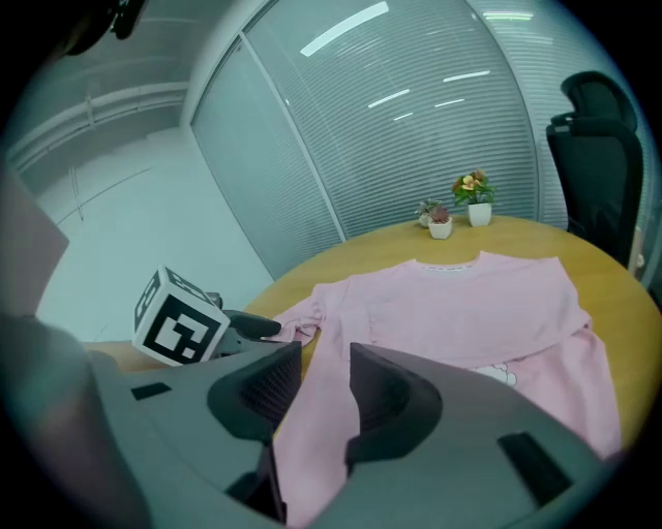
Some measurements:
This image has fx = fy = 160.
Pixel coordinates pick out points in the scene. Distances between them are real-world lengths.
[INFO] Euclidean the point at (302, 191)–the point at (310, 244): 0.39 meters
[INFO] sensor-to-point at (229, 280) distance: 1.42 meters
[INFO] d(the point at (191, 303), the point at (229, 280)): 1.59 meters
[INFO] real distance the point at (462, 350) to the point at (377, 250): 0.36 meters
